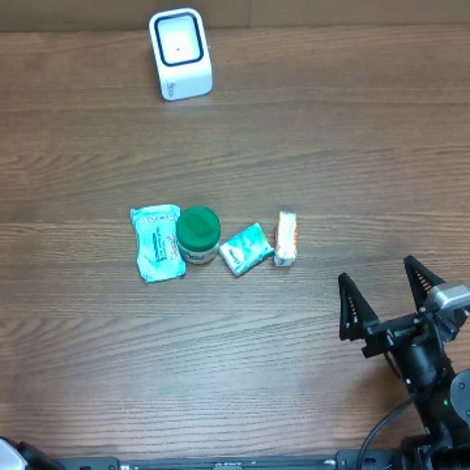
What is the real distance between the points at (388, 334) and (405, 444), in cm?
15.8
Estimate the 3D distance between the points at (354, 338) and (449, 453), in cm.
15.6
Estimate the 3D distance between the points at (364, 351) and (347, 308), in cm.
5.5
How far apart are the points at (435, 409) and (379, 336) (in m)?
0.10
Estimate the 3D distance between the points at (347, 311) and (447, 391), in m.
0.16
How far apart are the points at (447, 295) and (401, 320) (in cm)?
7.3
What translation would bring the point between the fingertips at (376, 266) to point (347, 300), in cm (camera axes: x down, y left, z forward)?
4.1, 4.0, -1.8
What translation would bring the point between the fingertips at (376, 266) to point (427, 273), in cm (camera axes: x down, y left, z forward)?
0.7, -5.8, -1.5
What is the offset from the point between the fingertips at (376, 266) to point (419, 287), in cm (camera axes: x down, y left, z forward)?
2.7, -5.8, 1.1
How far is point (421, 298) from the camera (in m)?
0.76
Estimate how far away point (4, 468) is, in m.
0.63
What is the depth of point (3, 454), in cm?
65.2
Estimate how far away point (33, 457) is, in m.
0.70
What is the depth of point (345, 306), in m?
0.73
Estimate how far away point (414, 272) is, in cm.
75.8
